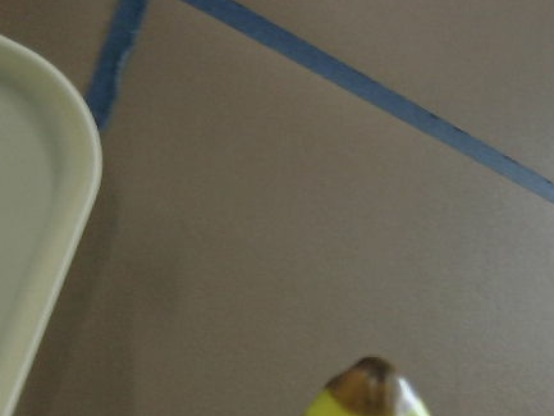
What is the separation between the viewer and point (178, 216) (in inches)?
8.43

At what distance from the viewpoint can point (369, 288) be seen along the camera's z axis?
251 millimetres

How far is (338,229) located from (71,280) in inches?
4.16

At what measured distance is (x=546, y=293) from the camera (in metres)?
0.302

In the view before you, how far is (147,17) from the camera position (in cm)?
21.1

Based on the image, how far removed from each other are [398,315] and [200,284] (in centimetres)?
9.3

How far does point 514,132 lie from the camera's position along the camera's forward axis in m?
0.294

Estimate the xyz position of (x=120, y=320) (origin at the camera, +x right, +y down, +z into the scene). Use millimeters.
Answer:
(-53, 38, 204)

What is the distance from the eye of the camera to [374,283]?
9.96 inches

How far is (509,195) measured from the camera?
0.956 feet

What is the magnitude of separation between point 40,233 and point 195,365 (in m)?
0.072

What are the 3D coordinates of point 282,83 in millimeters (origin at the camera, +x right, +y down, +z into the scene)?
(2, -49, 235)

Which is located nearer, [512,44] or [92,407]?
[92,407]

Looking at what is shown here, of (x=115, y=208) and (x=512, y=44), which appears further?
(x=512, y=44)

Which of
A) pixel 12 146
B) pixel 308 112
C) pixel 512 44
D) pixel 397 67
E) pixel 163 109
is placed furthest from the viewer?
pixel 512 44

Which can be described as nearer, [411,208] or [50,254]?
[50,254]

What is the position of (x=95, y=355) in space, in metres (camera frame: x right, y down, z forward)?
(-0.061, 0.049, 0.200)

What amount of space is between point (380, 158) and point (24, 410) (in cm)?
16.5

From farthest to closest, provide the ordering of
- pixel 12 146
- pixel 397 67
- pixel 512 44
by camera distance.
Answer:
pixel 512 44, pixel 397 67, pixel 12 146

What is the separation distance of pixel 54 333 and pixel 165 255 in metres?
0.044

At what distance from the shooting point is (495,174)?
28.7 centimetres

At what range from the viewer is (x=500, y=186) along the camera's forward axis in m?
0.289
